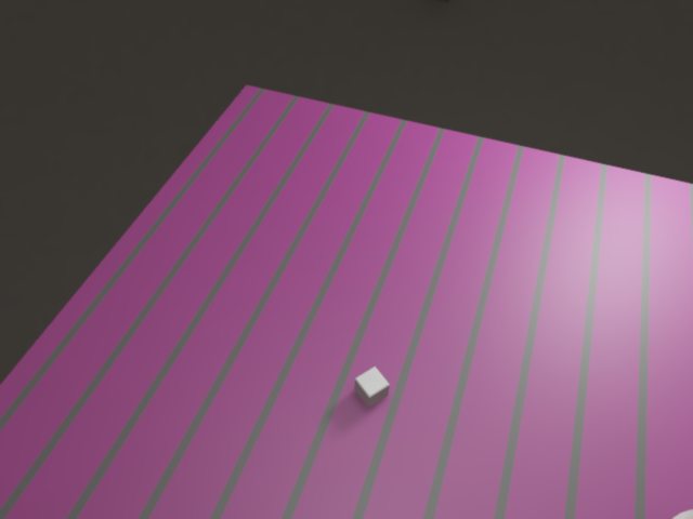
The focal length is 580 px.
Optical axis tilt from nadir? 40°
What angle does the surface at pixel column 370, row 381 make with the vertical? 90°
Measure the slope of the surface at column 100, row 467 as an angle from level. 0°
